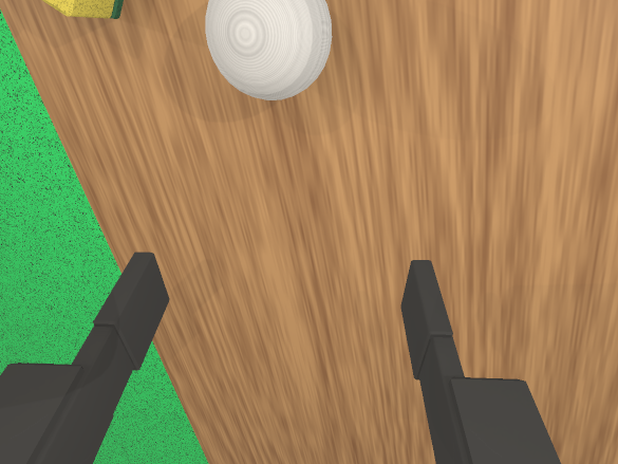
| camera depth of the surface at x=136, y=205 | 11 in. |
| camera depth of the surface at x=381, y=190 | 9 in. |
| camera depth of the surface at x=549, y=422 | 11 in. |
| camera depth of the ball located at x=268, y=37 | 6 in. |
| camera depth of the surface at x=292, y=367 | 12 in. |
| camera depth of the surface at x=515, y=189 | 8 in. |
